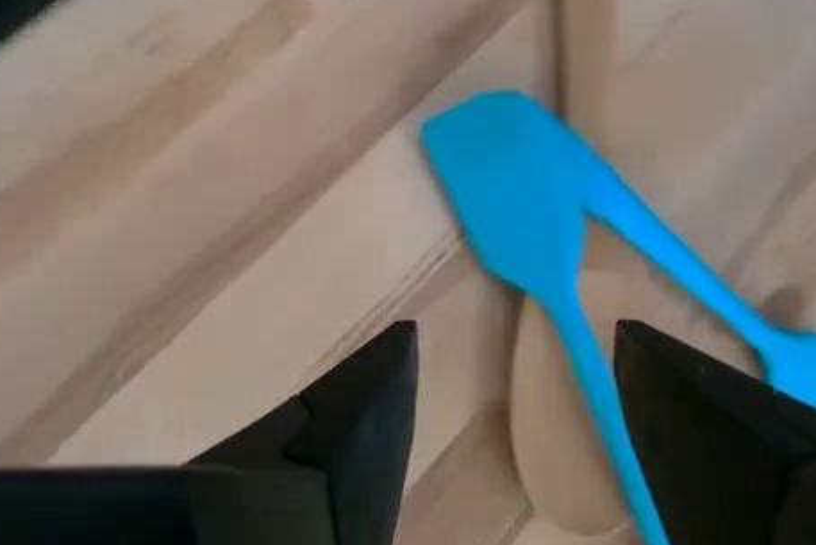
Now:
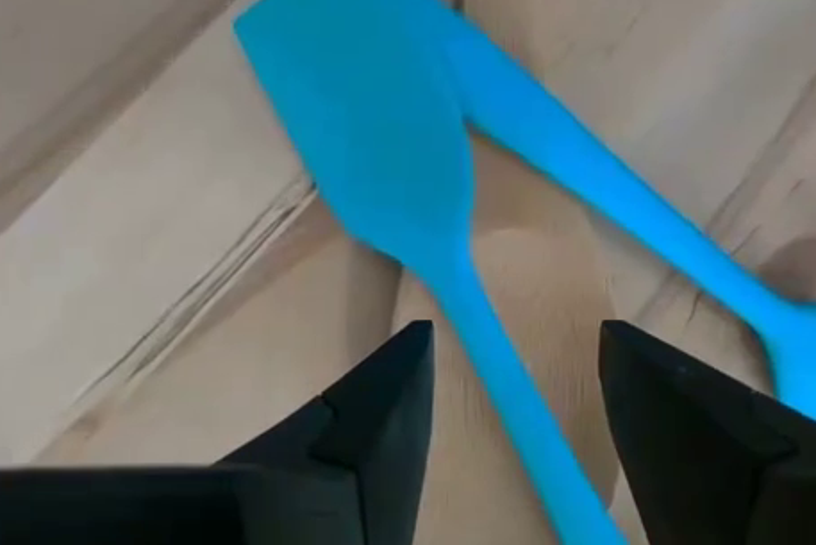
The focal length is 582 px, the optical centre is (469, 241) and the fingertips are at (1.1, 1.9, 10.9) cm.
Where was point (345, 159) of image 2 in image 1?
[493, 222]
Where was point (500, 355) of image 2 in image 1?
[595, 356]
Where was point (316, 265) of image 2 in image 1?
[458, 294]
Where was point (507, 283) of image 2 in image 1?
[598, 308]
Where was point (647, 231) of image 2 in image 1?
[686, 274]
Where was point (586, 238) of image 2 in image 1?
[646, 277]
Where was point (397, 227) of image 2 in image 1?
[526, 262]
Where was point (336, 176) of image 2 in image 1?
[485, 225]
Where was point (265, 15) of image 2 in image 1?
[445, 129]
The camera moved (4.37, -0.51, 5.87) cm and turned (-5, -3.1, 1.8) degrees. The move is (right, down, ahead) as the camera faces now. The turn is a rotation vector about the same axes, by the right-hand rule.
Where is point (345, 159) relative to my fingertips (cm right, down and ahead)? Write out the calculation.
In image 1: (493, 222)
Lens distortion: small
Without the rotation = (493, 222) rotated by (5, 3.1, -1.8) degrees = (524, 169)
Disparity in x = 524 − 345 = 179 px
Pixels from centre = 524 − 469 = 55 px
Depth = (focal length × move right − pixels from centre × move ahead) ÷ disparity = (582 × 4.37 − 55 × 5.87) ÷ 179 = (2543.34 − 322.85) ÷ 179 = 2220.49 ÷ 179 = 12.4 cm
Right of the camera = (x − centre x) × depth ÷ focal length = (345 − 469) × 12.4 ÷ 582 = -2.6 cm
Down from the camera = (y − centre y) × depth ÷ focal length = (159 − 241) × 12.4 ÷ 582 = -1.7 cm
Offset = (right, down, depth) − fingertips = (-2.6, -1.7, 12.4) − (1.1, 1.9, 10.9) = (-3.7, -3.6, 1.5) cm
Between the fingers? no
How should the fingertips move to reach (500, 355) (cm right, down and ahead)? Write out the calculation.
In image 1: (595, 356)
Lens distortion: small
Without the rotation = (595, 356) rotated by (5, 3.1, -1.8) degrees = (629, 301)
Disparity in x = 629 − 500 = 129 px
Pixels from centre = 629 − 469 = 160 px
Depth = (focal length × move right − pixels from centre × move ahead) ÷ disparity = (582 × 4.37 − 160 × 5.87) ÷ 129 = (2543.34 − 939.2) ÷ 129 = 1604.14 ÷ 129 = 12.4 cm
Right of the camera = (x − centre x) × depth ÷ focal length = (500 − 469) × 12.4 ÷ 582 = 0.7 cm
Down from the camera = (y − centre y) × depth ÷ focal length = (355 − 241) × 12.4 ÷ 582 = 2.4 cm
Offset = (right, down, depth) − fingertips = (0.7, 2.4, 12.4) − (1.1, 1.9, 10.9) = (-0.4, 0.5, 1.5) cm
Between the fingers? maybe
